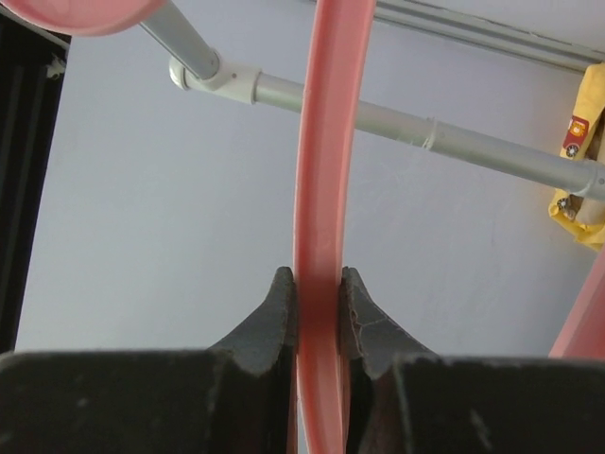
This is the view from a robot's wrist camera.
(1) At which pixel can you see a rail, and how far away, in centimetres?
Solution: [457, 144], 28.2 cm
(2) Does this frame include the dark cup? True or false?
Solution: False
